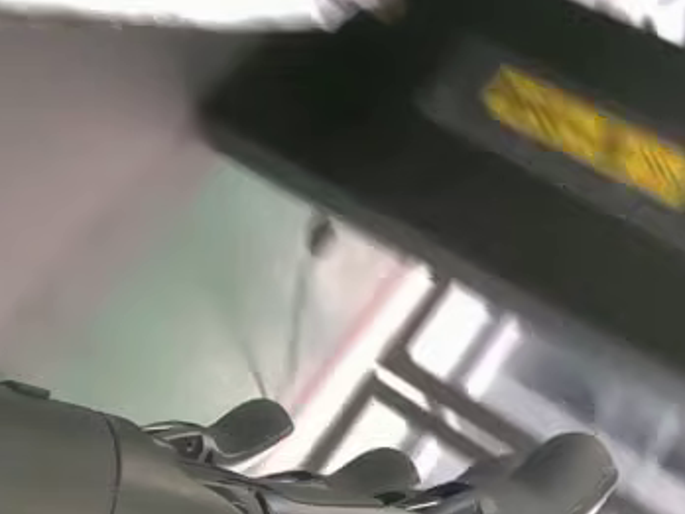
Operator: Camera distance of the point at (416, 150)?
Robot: 35.4 cm
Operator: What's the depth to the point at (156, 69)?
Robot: 35.5 cm
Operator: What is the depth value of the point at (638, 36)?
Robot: 35.6 cm
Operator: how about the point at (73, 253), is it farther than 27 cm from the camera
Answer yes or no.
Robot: yes
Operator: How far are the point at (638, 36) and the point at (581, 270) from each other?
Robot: 11.2 cm
